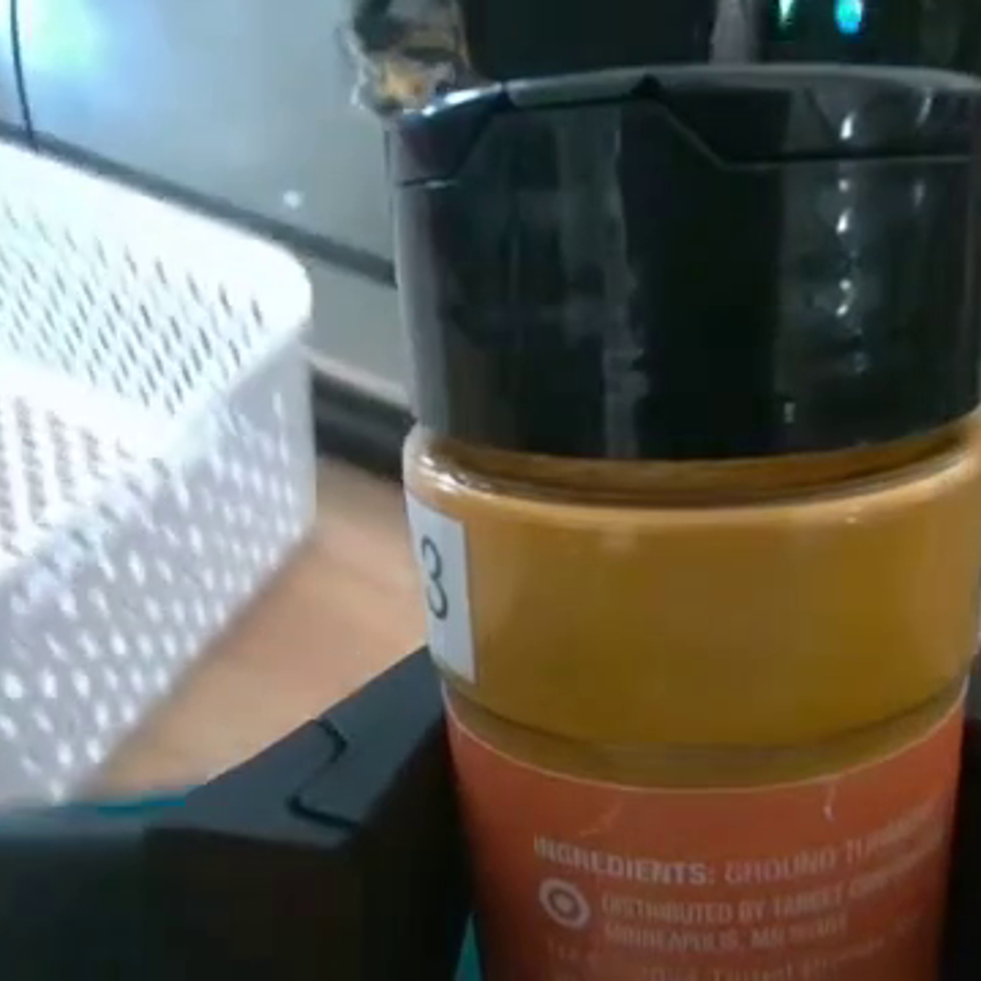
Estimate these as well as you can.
(1) Check the distance from my fingertips to the orange spice jar at pixel <704, 709>.
Solution: 47 mm
